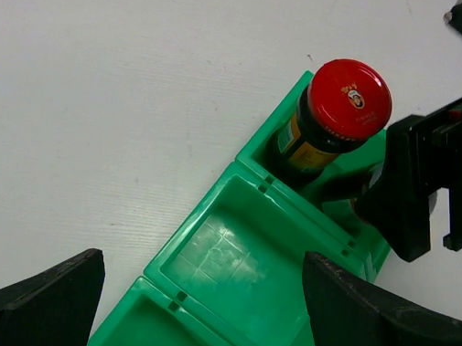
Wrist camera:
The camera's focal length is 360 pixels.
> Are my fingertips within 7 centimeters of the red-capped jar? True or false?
False.
